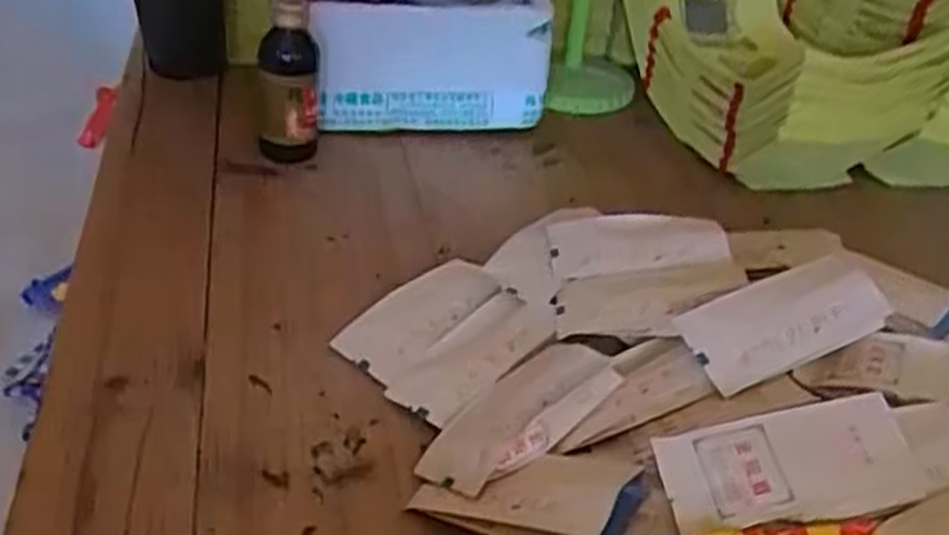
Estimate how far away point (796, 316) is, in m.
0.498
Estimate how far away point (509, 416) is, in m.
0.473
